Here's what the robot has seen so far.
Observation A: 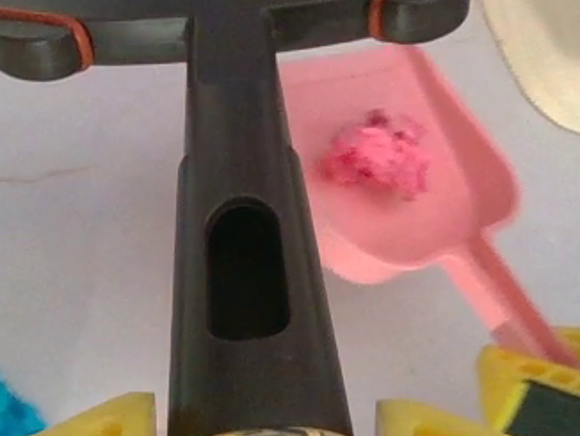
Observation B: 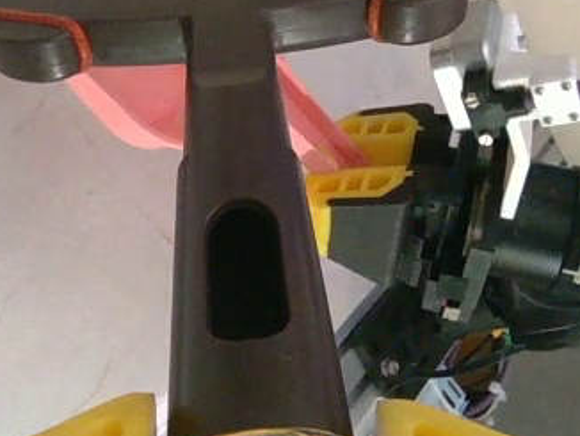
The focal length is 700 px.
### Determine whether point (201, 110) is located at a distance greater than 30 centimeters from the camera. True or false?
False.

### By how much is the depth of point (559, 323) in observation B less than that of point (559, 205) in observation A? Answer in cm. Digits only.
11.8

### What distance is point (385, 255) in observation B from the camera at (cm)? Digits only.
32.0

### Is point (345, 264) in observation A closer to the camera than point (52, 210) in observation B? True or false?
True.

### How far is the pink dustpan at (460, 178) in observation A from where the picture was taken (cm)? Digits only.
37.9

